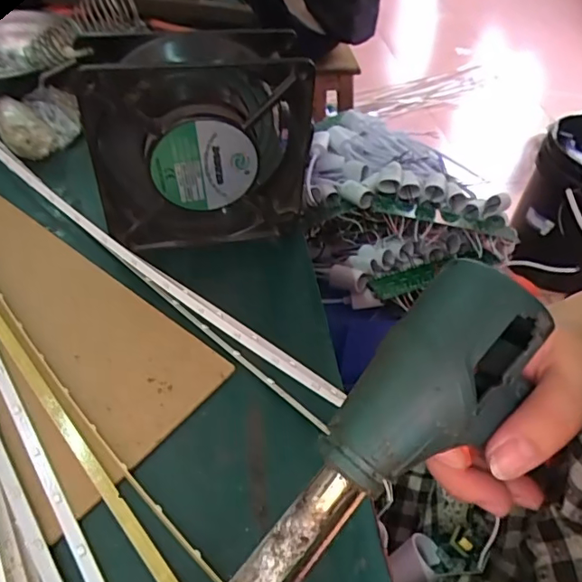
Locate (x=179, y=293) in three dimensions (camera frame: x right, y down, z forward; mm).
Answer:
(-62, 1, 295)

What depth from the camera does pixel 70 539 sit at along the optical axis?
0.707 ft

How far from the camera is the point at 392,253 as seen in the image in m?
0.720

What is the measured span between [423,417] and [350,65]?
122.7cm

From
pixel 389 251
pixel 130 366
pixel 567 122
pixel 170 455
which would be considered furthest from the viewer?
pixel 567 122

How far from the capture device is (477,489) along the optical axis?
0.745 feet

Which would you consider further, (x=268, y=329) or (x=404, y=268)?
(x=404, y=268)

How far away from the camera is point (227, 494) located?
0.778 ft

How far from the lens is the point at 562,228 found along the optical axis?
4.666 ft

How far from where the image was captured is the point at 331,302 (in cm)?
72.7

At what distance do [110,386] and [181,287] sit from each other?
6.4cm

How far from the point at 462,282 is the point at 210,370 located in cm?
14.6

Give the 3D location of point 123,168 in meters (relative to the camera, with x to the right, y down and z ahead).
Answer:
(-0.104, -0.076, 0.330)

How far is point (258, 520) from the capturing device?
231mm

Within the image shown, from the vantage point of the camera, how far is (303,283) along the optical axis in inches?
13.11

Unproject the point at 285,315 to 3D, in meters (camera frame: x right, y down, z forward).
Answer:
(-0.003, 0.015, 0.312)

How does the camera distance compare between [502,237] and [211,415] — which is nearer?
[211,415]

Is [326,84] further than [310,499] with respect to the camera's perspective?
Yes

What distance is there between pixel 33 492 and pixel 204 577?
80 mm

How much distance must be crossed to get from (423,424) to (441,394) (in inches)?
0.44

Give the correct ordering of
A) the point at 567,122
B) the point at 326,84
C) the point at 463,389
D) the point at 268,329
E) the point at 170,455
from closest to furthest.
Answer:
the point at 463,389 → the point at 170,455 → the point at 268,329 → the point at 326,84 → the point at 567,122

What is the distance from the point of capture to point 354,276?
2.294ft

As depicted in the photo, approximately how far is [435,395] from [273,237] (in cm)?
20.4
